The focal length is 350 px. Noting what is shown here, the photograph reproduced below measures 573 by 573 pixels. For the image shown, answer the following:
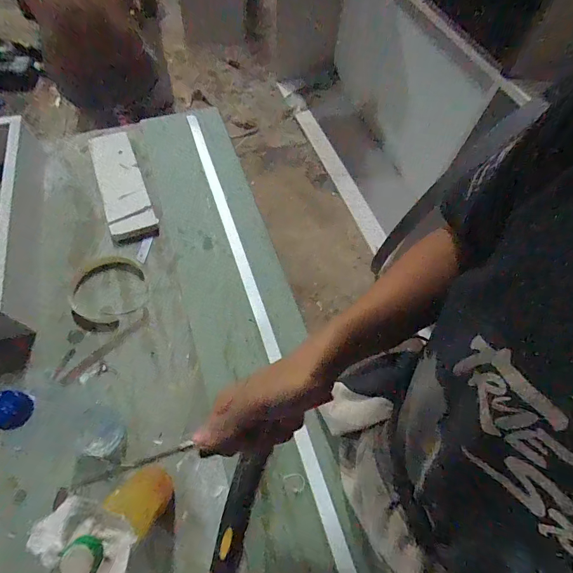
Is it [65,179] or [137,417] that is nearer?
[137,417]

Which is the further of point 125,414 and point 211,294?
point 211,294

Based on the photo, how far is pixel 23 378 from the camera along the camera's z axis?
0.534 meters

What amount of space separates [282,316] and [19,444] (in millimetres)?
412

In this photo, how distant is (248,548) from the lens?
44.4 cm

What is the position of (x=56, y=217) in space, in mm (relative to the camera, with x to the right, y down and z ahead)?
(-440, -133, 666)

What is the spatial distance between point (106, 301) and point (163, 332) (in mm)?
118

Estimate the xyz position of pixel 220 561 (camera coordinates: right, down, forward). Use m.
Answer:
(-0.080, 0.329, 0.429)

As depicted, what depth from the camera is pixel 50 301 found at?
574 mm

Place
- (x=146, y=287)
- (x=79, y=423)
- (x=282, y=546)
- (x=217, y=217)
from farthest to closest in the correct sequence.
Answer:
(x=217, y=217)
(x=146, y=287)
(x=79, y=423)
(x=282, y=546)

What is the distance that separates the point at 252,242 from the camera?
0.646 metres

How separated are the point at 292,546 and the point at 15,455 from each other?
1.286 ft

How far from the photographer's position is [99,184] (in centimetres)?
69.7

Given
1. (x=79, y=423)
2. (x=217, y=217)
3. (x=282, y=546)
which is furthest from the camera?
(x=217, y=217)

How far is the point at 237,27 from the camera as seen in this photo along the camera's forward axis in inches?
31.40

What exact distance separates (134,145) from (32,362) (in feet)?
1.590

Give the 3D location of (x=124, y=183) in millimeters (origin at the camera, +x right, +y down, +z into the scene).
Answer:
(-325, -207, 696)

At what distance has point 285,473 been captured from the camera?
1.577 ft

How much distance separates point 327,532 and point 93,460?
32.4 cm

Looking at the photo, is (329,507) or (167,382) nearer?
(329,507)

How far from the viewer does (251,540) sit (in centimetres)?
44.9

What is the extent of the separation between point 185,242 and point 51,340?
0.266 meters

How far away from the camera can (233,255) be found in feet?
2.091
